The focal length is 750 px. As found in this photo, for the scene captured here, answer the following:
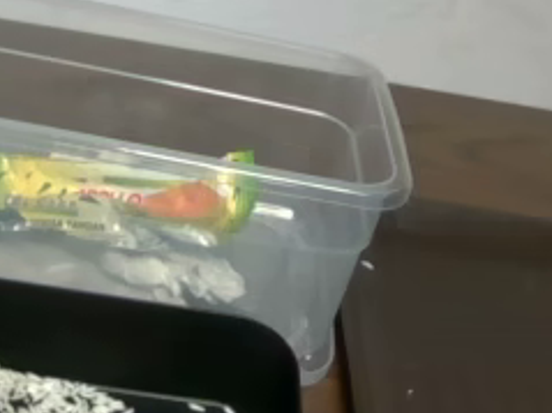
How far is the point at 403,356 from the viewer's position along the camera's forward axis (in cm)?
35.9

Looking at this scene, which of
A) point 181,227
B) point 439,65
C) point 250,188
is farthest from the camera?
point 439,65

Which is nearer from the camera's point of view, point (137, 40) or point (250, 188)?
point (250, 188)

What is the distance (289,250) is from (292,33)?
341mm

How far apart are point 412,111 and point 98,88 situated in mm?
292

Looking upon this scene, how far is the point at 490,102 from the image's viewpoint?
649 millimetres

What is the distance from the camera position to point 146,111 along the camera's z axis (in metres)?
0.395

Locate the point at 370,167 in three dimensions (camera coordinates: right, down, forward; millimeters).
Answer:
(40, -17, 315)

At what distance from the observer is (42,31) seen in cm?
37.3

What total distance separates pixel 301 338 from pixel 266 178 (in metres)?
0.090

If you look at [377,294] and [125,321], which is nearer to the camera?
[125,321]

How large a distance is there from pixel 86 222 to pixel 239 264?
2.52 inches

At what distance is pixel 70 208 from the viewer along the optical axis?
0.295 m

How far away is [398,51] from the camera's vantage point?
0.622 meters

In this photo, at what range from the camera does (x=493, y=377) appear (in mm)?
363

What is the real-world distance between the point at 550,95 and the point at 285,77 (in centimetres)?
36.6

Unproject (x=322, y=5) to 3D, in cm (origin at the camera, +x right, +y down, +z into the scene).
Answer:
(3.7, -16.0, 59.4)

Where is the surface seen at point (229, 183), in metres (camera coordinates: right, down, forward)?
(-0.017, -0.009, 0.275)

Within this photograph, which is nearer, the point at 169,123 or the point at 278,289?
the point at 278,289

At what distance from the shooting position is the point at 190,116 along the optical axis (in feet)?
1.300

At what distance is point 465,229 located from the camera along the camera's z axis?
457 mm

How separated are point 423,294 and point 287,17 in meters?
0.285

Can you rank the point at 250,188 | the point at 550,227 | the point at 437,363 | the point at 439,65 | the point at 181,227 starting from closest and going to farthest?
the point at 250,188, the point at 181,227, the point at 437,363, the point at 550,227, the point at 439,65
